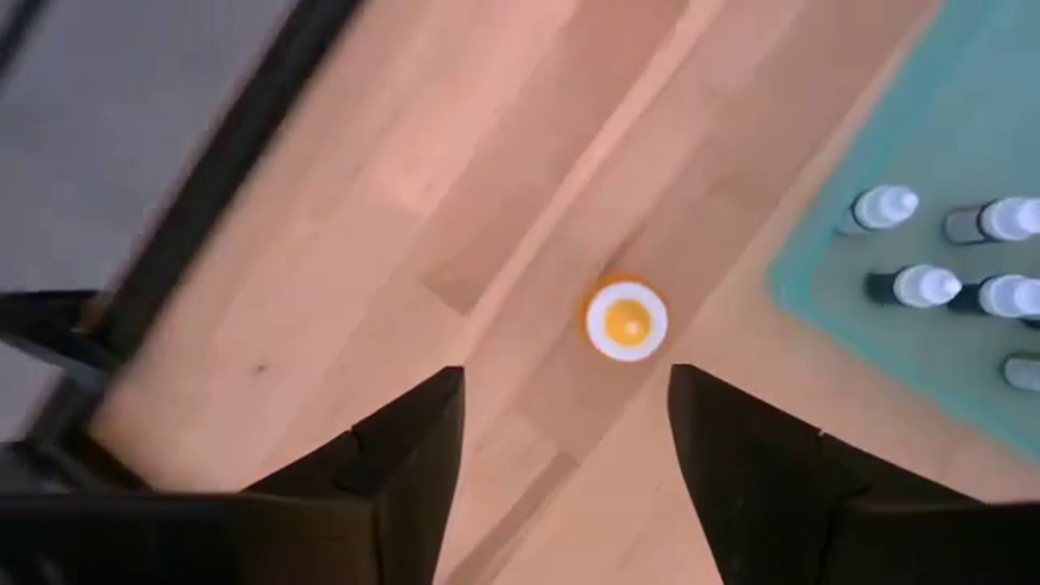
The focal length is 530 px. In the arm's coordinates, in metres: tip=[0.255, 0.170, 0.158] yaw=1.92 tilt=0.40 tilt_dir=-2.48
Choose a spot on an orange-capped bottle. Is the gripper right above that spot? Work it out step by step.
Orange-capped bottle: at (626, 319)
Where the gripper would land: (586, 346)
Error right in the image ≈ 0.020 m
Error up in the image ≈ 0.013 m
Image right, in the arm's axes = (cos(yaw), sin(yaw)) = (cos(1.92), sin(1.92)) = (-0.342, 0.940)
Image up, in the arm's axes = (-sin(yaw), cos(yaw)) = (-0.940, -0.342)
Move = error right × image right + error up × image up = 0.020 × (-0.342, 0.940) + 0.013 × (-0.940, -0.342) = (-0.019, 0.014) m
Target = tip + move = (0.255, 0.170) + (-0.019, 0.014) = (0.236, 0.184) m
Distance to move = √((-0.019)² + 0.014²) = 0.024 m
Lined up (within 0.02 m)? 0.024 ≥ 0.02, so no
